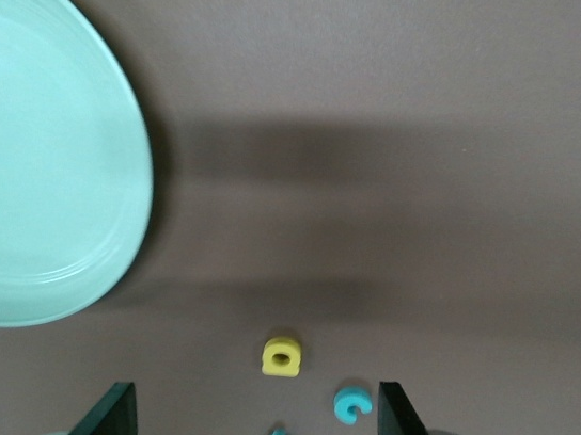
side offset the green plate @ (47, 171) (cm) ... left: 12.1
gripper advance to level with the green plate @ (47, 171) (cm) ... 7.2
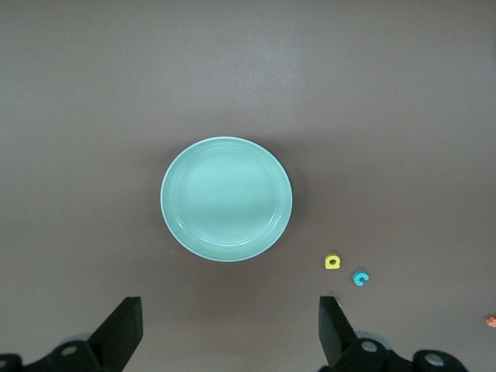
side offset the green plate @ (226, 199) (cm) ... left: 2.8
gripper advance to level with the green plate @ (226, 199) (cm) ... 31.4
